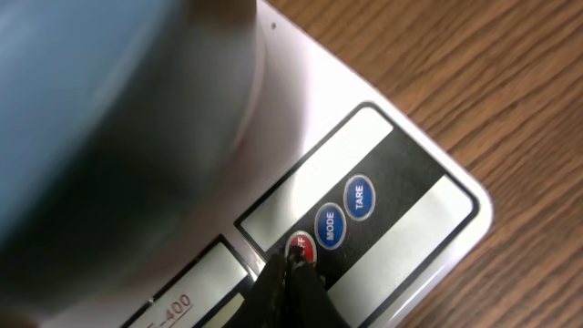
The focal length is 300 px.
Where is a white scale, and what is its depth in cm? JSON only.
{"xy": [324, 182], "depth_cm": 10.6}
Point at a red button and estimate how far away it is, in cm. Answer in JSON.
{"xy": [301, 240], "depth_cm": 10.3}
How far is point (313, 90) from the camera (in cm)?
11.5
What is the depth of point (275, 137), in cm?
11.2
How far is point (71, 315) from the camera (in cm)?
10.6
